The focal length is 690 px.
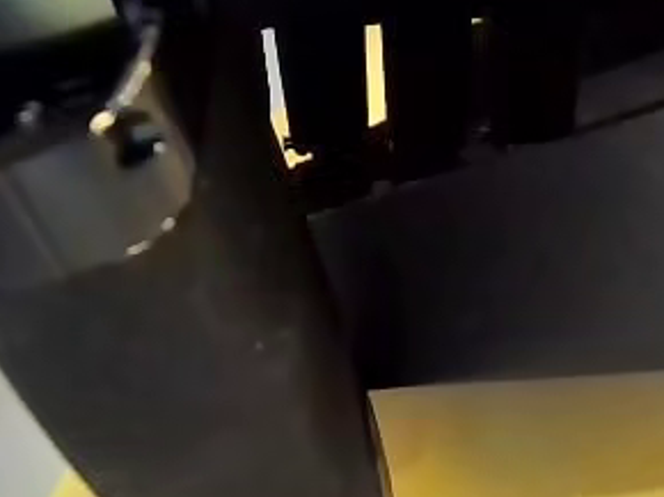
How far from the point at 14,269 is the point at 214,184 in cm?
1.8

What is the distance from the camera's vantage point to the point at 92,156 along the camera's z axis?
2.18 inches

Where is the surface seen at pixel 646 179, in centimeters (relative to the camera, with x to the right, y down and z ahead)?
(3.2, -0.7, 7.0)

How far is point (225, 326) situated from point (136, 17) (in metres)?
0.028

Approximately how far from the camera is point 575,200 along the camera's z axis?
75 mm

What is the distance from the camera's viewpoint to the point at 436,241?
85 millimetres

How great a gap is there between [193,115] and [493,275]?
0.041 meters

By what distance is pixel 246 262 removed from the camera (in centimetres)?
6.6

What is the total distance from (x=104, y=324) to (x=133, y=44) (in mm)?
24

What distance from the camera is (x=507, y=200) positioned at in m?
0.079

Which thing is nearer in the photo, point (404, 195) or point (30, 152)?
point (30, 152)

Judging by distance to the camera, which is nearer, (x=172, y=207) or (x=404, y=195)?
(x=172, y=207)

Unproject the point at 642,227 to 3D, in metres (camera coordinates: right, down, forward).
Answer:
(0.033, -0.002, 0.073)

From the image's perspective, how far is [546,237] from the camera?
78 mm

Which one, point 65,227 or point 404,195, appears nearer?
point 65,227

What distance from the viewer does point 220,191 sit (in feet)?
0.207

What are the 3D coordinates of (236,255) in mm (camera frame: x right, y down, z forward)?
(-9, 1, 65)

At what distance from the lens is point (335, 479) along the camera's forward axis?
3.11 inches

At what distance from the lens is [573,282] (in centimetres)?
7.9

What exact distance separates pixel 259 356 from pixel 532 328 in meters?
0.035
